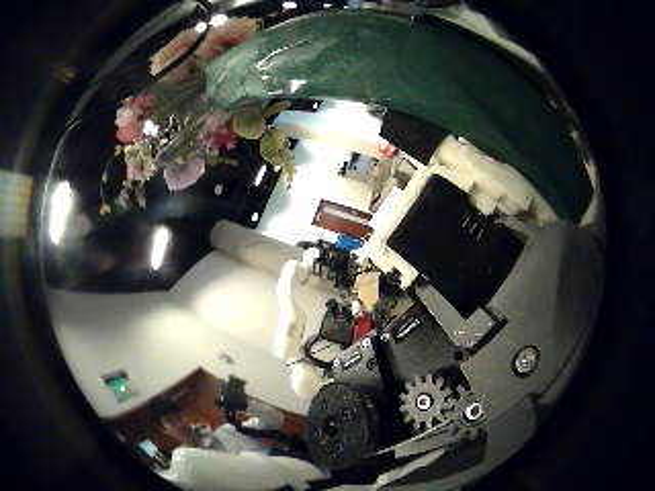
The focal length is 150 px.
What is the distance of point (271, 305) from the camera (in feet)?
7.192

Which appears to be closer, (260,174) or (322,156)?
(260,174)

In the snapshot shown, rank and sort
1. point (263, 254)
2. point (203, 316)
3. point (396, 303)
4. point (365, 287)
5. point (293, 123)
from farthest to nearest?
point (293, 123) → point (263, 254) → point (396, 303) → point (203, 316) → point (365, 287)

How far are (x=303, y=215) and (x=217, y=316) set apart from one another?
340.7cm

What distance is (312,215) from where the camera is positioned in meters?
4.515

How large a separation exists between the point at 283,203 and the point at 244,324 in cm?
354.5

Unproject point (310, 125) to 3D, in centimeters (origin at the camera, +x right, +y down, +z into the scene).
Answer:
(-31.5, -280.4, 315.7)

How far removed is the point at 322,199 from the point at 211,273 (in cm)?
350.9

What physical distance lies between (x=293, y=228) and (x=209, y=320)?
3225 millimetres

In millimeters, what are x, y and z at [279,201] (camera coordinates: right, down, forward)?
(-1332, -1237, 4515)

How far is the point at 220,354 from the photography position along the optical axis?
132.5 cm

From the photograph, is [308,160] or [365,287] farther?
[308,160]

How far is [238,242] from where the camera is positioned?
260.8cm

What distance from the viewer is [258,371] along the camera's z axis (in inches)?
52.79

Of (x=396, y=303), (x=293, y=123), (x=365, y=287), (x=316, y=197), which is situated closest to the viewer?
(x=365, y=287)

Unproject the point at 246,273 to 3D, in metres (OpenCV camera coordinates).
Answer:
(-1.396, 0.567, 2.611)

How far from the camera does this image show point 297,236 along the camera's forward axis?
174.38 inches

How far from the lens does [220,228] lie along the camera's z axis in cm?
267.4

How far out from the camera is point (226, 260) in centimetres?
271.0

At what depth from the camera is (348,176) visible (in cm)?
466.1

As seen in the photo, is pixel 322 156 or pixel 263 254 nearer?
pixel 263 254

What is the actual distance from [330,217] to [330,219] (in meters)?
0.064

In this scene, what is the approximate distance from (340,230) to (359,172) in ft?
6.227
